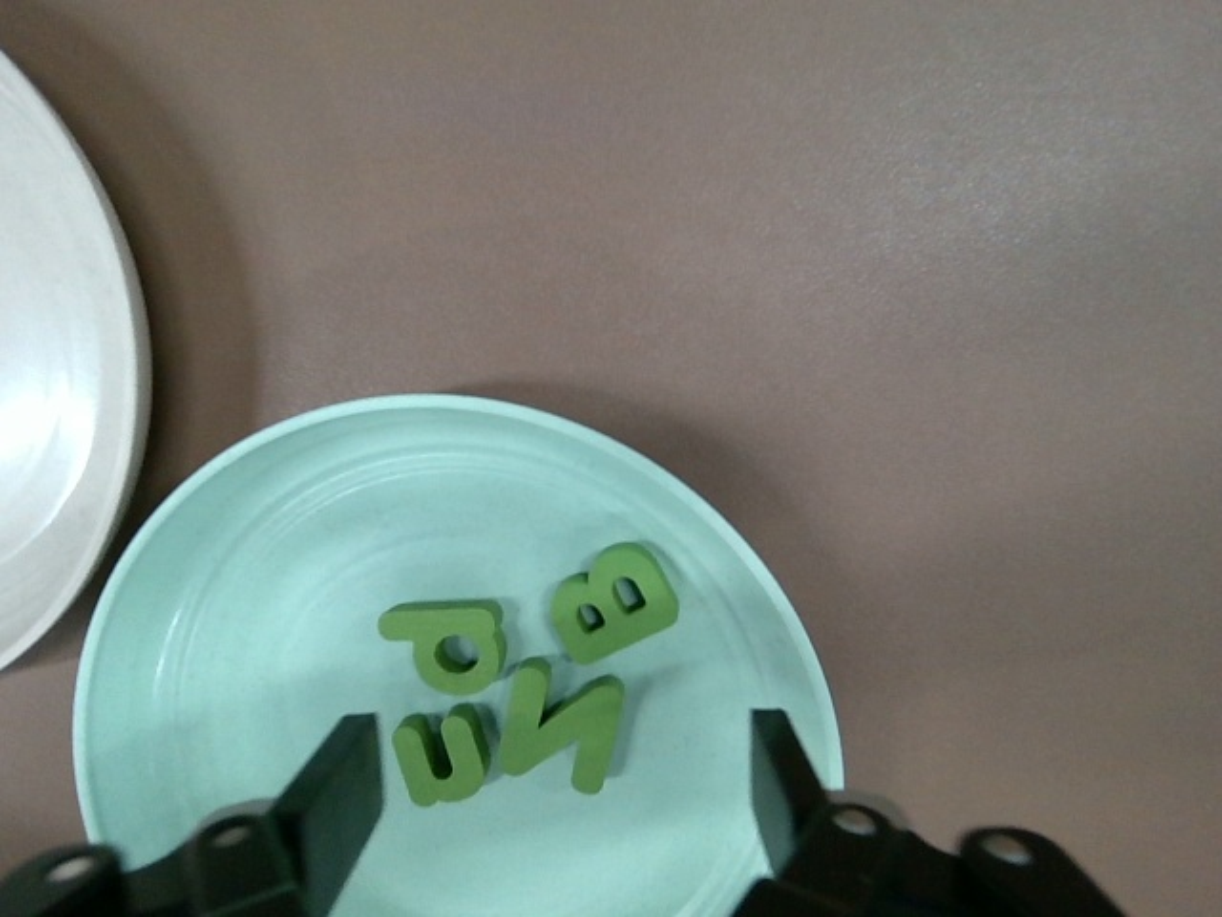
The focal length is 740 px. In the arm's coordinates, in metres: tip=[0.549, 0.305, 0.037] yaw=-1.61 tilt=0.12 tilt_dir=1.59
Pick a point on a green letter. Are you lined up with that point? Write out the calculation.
Green letter: pixel (537, 734)
Where the gripper would land: (587, 671)
Error right in the picture ≈ -0.013 m
Error up in the picture ≈ -0.018 m
Picture right, in the arm's axes = (cos(yaw), sin(yaw)) = (cos(-1.61), sin(-1.61)) = (-0.039, -0.999)
Picture up, in the arm's axes = (-sin(yaw), cos(yaw)) = (0.999, -0.039)
Move = error right × picture right + error up × picture up = -0.013 × (-0.039, -0.999) + (-0.018) × (0.999, -0.039) = (-0.017, 0.014) m
Target = tip + move = (0.549, 0.305) + (-0.017, 0.014) = (0.532, 0.319) m
Length of the move = √((-0.017)² + 0.014²) = 0.022 m
Lined up (within 0.02 m)? 0.022 ≥ 0.02, so no
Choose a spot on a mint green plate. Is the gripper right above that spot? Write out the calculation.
Mint green plate: pixel (231, 648)
Where the gripper would land: (587, 671)
Error right in the picture ≈ -0.103 m
Error up in the picture ≈ 0.002 m
Picture right, in the arm's axes = (cos(yaw), sin(yaw)) = (cos(-1.61), sin(-1.61)) = (-0.039, -0.999)
Picture up, in the arm's axes = (-sin(yaw), cos(yaw)) = (0.999, -0.039)
Move = error right × picture right + error up × picture up = -0.103 × (-0.039, -0.999) + 0.002 × (0.999, -0.039) = (0.006, 0.103) m
Target = tip + move = (0.549, 0.305) + (0.006, 0.103) = (0.555, 0.408) m
Length of the move = √(0.006² + 0.103²) = 0.103 m
Lined up (within 0.02 m)? 0.103 ≥ 0.02, so no
